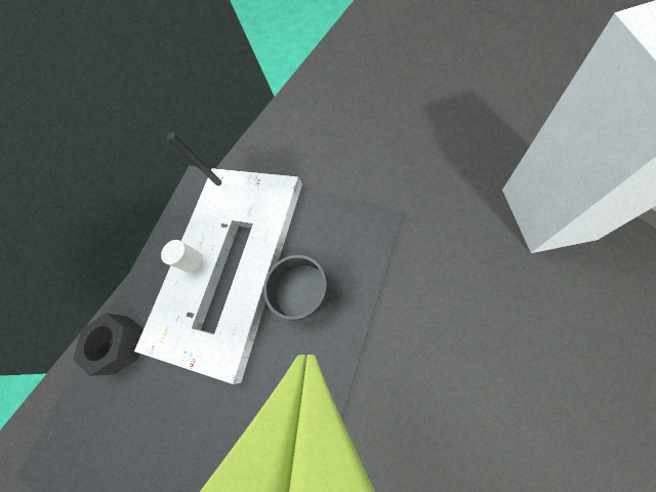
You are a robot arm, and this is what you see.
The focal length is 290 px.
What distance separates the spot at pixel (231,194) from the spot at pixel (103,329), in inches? 5.7
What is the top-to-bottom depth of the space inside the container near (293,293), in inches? 0.7
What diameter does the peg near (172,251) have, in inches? 0.8
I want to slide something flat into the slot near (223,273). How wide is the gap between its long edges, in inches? 0.8
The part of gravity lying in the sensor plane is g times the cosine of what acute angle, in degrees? 66
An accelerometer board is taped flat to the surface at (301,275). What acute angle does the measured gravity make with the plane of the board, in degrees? 90
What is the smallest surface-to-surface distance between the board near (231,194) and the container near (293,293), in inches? 0.2
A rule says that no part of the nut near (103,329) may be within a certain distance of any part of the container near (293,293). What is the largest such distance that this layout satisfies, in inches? 4.4
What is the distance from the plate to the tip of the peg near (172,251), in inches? 0.9
